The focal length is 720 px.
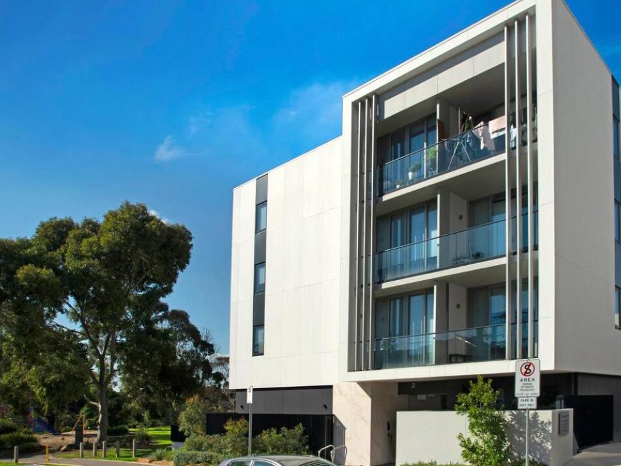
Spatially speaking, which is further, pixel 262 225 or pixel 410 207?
pixel 262 225

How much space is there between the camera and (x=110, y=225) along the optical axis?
42.5m

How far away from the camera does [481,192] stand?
79.4 feet

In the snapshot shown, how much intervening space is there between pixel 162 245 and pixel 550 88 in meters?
28.9

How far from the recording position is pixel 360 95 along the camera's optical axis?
2674 centimetres

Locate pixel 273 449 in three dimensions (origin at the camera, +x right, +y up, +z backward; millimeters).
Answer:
(-1258, -7461, -24567)

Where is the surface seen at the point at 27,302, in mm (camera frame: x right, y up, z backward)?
(-14834, -3635, -38097)

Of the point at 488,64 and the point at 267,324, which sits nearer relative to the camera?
the point at 488,64

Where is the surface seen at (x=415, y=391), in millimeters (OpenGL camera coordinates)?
(3750, -5681, -25518)

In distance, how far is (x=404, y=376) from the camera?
22976 mm

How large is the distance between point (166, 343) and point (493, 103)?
26.6 meters

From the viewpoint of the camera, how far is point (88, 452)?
39965 millimetres

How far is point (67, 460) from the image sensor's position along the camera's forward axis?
1377 inches

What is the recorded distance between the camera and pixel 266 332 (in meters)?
31.6

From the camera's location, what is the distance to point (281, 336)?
30.7 m

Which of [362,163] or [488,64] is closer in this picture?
[488,64]

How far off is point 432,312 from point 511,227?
492cm

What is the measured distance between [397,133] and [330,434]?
11540 millimetres

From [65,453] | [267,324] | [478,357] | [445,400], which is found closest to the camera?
[478,357]

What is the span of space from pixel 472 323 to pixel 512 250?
4.42m

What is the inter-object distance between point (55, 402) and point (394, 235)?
2502cm

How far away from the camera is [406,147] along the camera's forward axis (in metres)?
26.8

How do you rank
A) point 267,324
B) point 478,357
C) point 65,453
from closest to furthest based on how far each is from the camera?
point 478,357 < point 267,324 < point 65,453
